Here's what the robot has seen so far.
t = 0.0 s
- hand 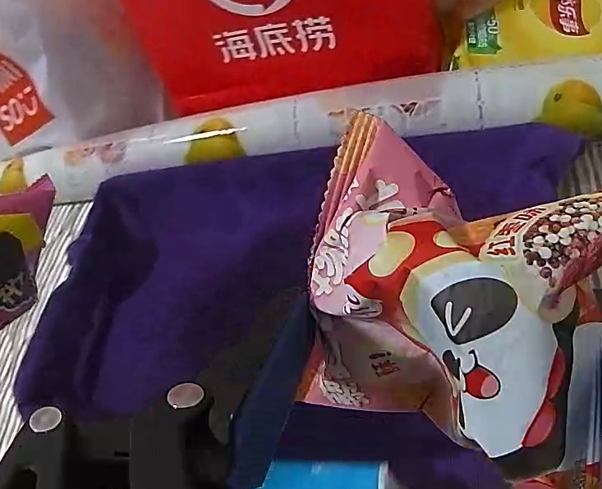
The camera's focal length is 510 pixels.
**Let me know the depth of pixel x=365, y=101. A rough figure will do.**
315 mm.

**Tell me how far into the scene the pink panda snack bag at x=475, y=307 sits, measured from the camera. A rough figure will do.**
77 mm.

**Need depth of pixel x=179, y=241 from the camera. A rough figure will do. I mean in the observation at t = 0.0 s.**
374 mm.

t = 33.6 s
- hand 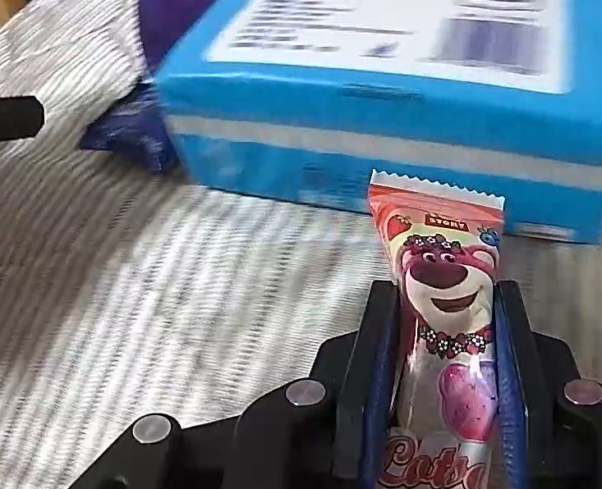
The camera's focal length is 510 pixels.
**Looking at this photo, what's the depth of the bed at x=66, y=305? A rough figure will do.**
184 mm.

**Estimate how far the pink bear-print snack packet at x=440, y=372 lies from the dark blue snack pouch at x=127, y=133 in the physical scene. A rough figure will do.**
172 mm.

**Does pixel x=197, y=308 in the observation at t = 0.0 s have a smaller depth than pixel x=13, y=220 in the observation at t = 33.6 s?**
No.

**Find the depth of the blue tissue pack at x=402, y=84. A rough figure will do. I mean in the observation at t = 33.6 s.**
130 mm.

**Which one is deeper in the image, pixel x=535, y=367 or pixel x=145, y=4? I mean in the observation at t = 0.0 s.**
Pixel x=145, y=4.

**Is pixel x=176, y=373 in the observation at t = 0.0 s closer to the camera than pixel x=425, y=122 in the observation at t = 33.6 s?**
No.

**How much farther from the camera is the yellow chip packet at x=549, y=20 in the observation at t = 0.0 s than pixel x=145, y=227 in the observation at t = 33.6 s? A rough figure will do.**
125 mm.

